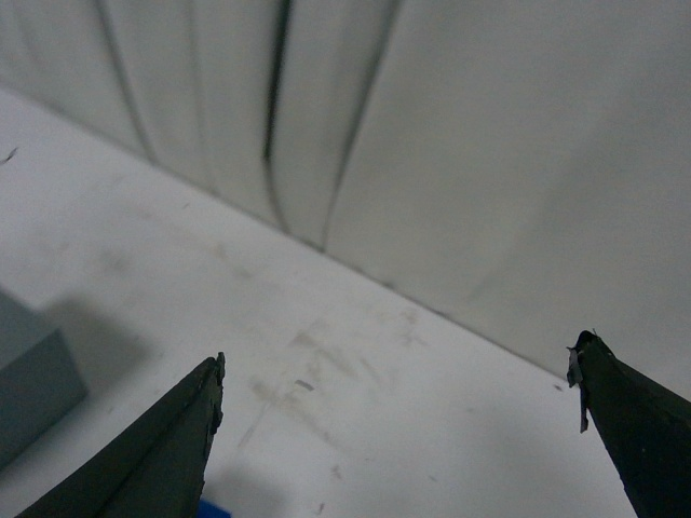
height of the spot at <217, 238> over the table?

0.0 cm

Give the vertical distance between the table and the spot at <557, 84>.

23.9 cm

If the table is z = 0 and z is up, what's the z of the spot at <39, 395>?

3.7 cm

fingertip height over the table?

22.3 cm

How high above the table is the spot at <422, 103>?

20.0 cm

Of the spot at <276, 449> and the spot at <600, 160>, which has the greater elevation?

the spot at <600, 160>

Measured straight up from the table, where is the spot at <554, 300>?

9.6 cm

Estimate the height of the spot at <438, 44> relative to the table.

23.6 cm

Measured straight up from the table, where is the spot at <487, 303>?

5.6 cm

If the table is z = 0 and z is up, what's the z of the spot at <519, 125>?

21.1 cm

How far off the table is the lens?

30.6 cm

